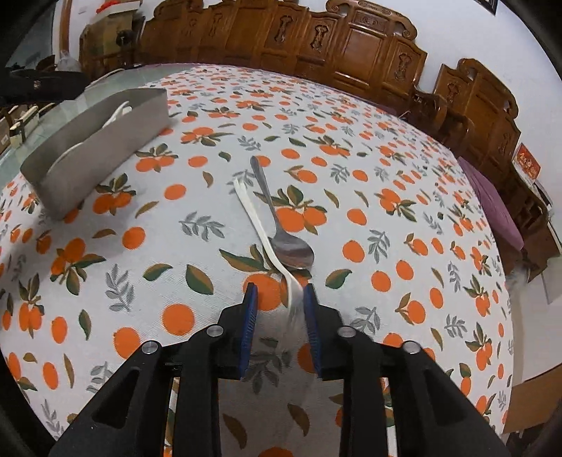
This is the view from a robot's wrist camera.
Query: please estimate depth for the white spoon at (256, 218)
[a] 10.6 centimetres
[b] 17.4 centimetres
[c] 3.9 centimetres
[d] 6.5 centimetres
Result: b
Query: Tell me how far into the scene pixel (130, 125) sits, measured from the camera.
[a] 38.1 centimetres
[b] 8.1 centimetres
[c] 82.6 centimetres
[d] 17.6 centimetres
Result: d
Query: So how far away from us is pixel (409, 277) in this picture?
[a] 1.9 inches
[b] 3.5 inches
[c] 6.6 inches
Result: c
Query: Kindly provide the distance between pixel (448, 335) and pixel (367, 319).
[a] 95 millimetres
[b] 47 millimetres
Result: a
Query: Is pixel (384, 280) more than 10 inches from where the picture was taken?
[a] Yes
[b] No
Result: b
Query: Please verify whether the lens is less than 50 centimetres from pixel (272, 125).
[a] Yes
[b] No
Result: a
